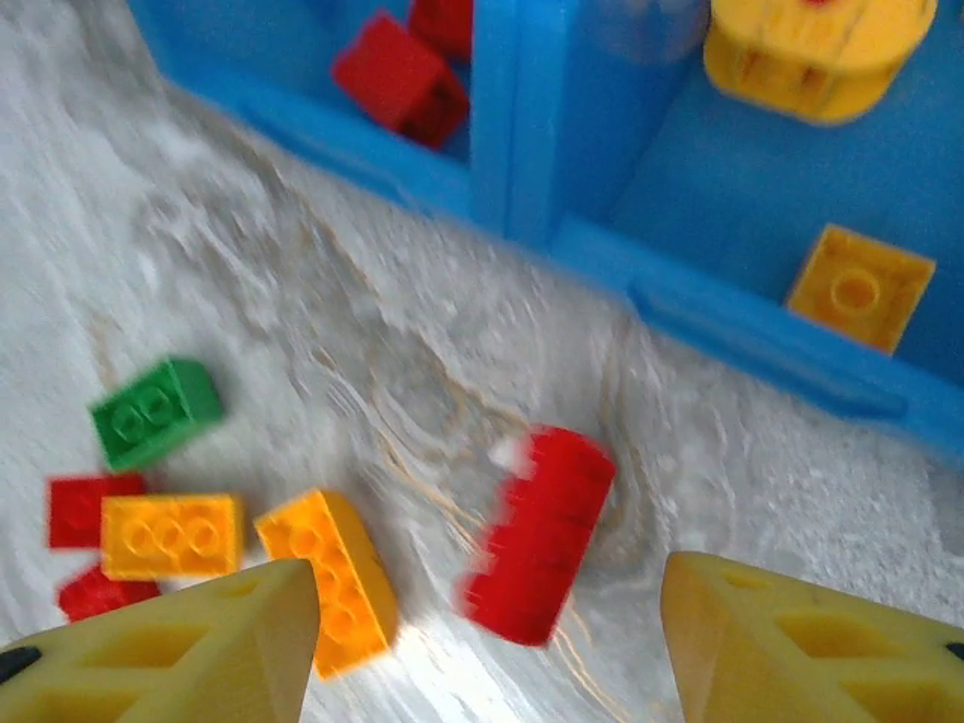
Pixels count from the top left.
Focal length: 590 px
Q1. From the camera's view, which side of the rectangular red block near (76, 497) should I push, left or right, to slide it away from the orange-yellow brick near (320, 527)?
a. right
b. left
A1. a

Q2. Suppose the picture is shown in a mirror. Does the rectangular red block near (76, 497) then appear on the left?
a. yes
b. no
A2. b

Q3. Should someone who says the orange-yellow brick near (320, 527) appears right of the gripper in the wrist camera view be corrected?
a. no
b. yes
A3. b

